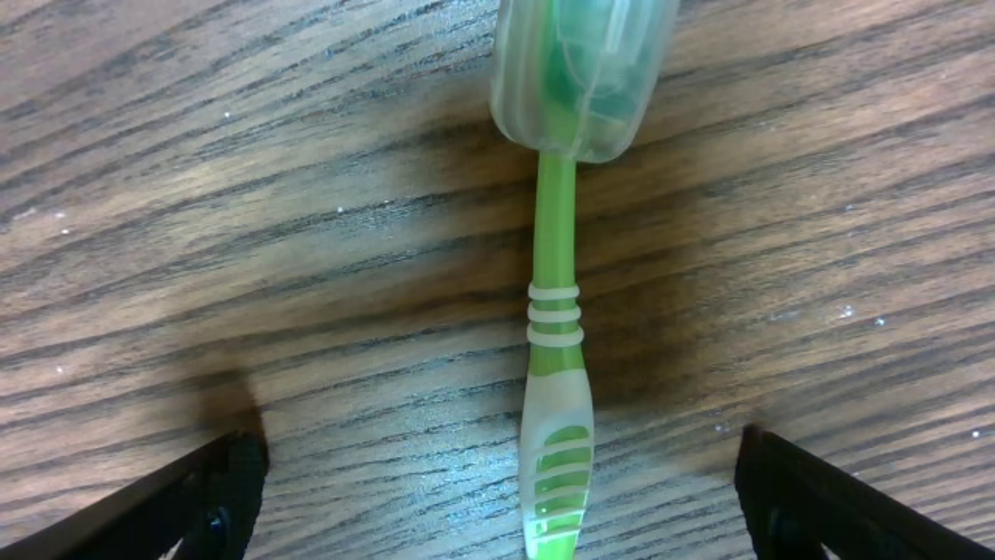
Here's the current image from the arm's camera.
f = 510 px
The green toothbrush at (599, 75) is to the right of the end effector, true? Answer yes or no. Yes
